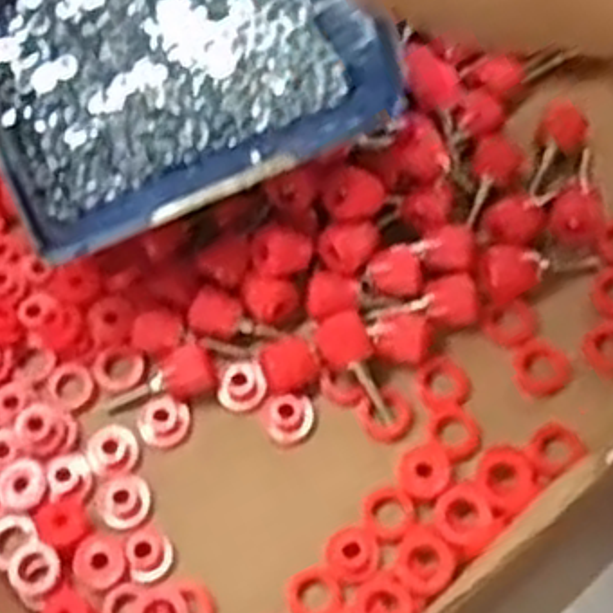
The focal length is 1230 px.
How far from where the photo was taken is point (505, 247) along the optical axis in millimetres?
379

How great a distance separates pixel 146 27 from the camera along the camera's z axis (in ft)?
1.337

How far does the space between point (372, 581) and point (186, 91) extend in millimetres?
166

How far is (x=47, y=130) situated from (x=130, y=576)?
0.144 meters

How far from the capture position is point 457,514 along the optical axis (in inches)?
13.95

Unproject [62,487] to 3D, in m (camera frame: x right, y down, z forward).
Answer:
(-0.073, 0.054, 0.368)

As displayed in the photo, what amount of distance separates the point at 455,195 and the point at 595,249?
47 mm

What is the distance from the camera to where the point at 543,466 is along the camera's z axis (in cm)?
36.2

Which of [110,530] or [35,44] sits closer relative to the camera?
[110,530]

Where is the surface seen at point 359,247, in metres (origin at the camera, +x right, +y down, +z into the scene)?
(0.016, -0.018, 0.381)

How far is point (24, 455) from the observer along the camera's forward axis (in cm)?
36.9

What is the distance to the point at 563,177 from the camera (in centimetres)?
40.6

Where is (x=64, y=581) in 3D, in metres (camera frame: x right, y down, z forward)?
(-0.069, 0.078, 0.353)

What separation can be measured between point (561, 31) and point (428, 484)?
14.9cm

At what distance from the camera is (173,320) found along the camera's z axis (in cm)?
37.9

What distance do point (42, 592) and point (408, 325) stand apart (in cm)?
13.2

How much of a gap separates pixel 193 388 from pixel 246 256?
0.044 metres

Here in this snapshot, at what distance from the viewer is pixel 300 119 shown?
391 millimetres

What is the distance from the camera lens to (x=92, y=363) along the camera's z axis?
38.3 centimetres
